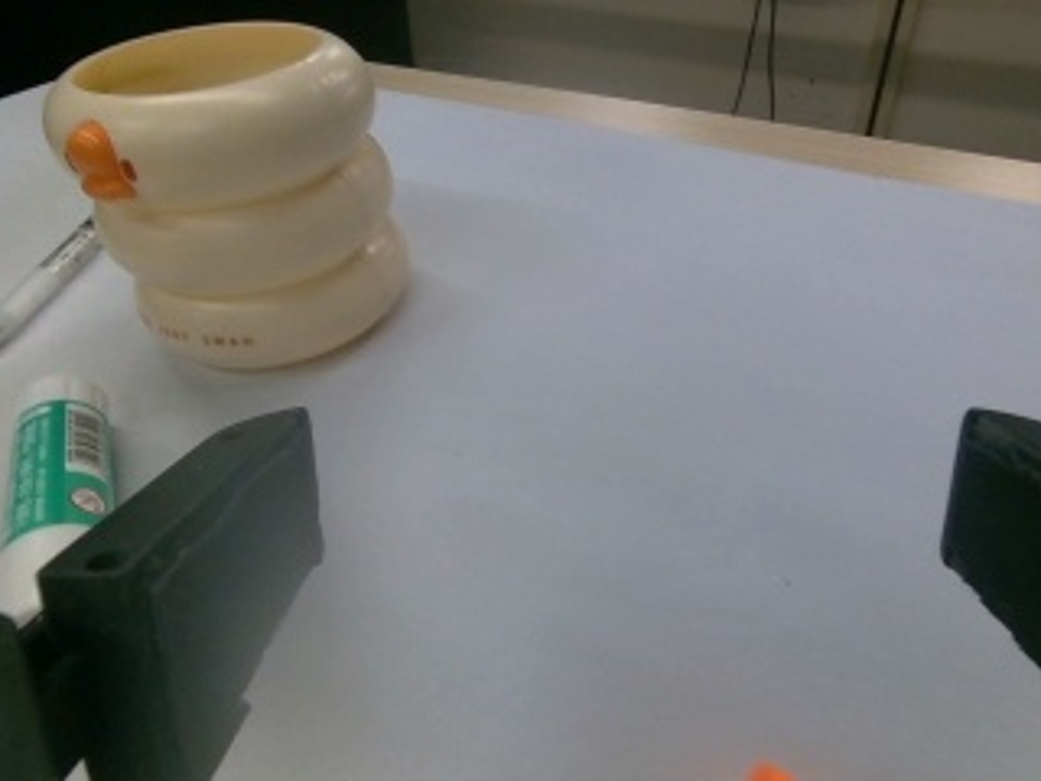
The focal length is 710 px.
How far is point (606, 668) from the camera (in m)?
0.169
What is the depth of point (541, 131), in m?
0.418
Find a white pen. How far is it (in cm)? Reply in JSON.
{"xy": [8, 317], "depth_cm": 28.5}
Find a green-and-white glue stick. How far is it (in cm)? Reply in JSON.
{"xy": [60, 502], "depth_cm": 18.5}
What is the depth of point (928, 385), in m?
0.238
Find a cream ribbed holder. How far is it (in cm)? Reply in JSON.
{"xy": [206, 122], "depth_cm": 20.1}
